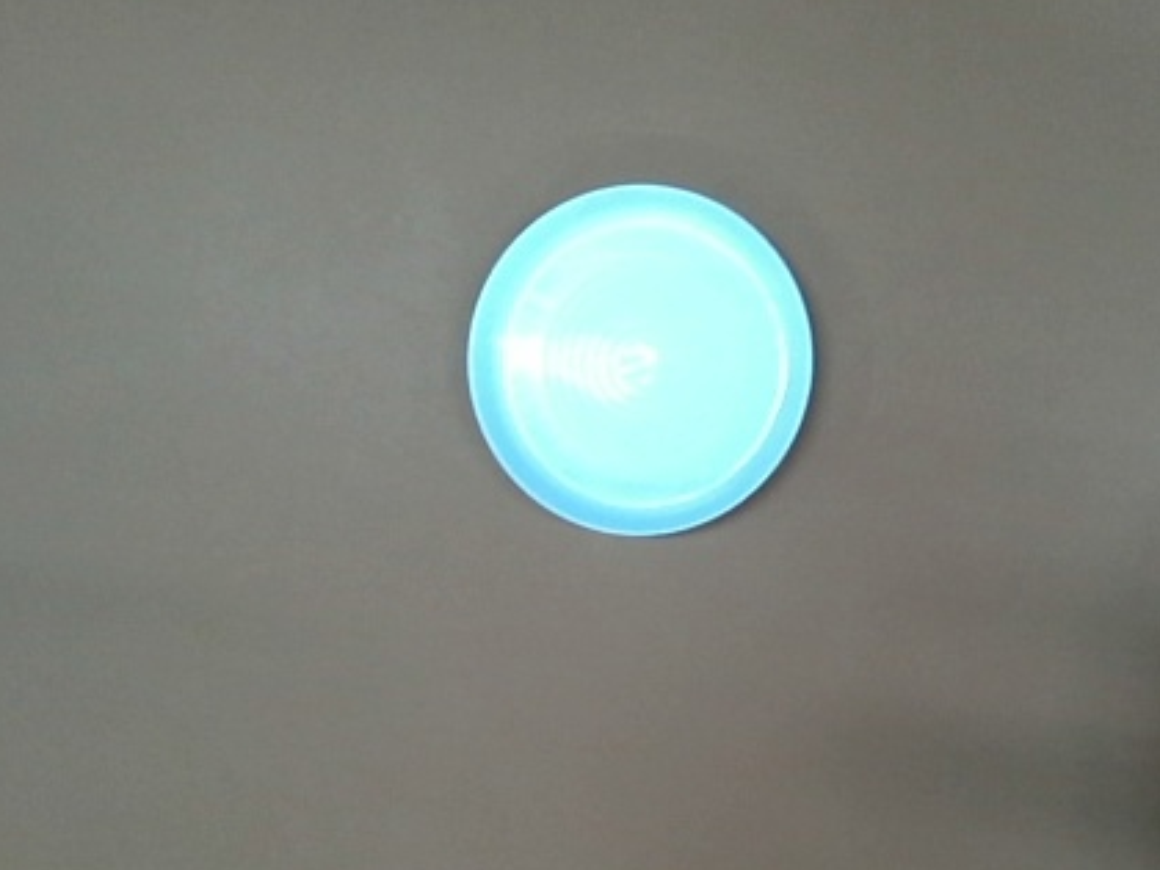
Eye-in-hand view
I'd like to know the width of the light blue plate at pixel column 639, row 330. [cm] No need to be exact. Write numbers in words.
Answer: Eighteen centimetres.
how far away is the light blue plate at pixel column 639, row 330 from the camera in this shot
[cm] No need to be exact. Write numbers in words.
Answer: Fifty-eight centimetres.
